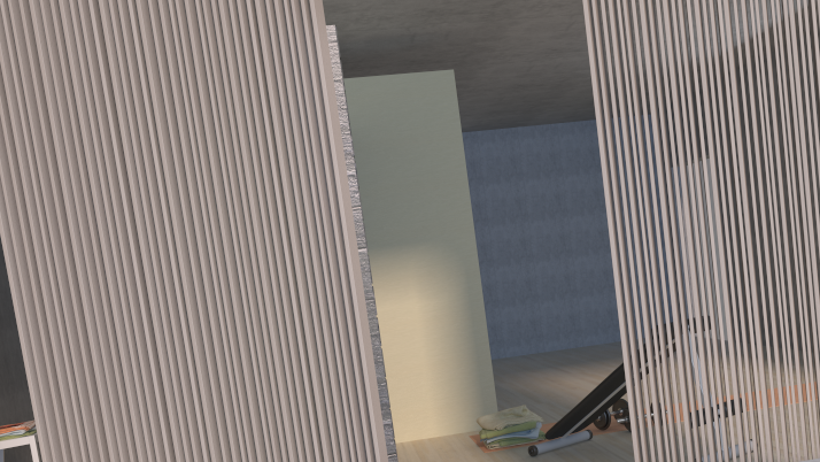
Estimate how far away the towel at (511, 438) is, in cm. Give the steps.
Edge pixels: (485, 444), (542, 433)
Actual size ≈ 37.7 cm
Size in pixels = sqrt((542 - 485)^2 + (444 - 433)^2) = 58 px
Focal length ≈ 1020 px
Depth = focal length * actual size / size in pixels = 1020 * 37.7 / 58 = 663.0 cm
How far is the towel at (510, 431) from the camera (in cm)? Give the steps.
Edge pixels: (480, 437), (540, 425)
Actual size ≈ 40.1 cm
Size in pixels = sqrt((540 - 480)^2 + (437 - 425)^2) = 61 px
Depth = focal length * actual size / size in pixels = 1020 * 40.1 / 61 = 670.5 cm
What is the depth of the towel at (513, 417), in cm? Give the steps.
Edge pixels: (481, 427), (536, 414)
Actual size ≈ 37.2 cm
Size in pixels = sqrt((536 - 481)^2 + (427 - 414)^2) = 57 px
Depth = focal length * actual size / size in pixels = 1020 * 37.2 / 57 = 665.7 cm
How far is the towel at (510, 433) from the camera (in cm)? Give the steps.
Edge pixels: (479, 435), (539, 430)
Actual size ≈ 39.2 cm
Size in pixels = sqrt((539 - 479)^2 + (435 - 430)^2) = 60 px
Depth = focal length * actual size / size in pixels = 1020 * 39.2 / 60 = 666.4 cm
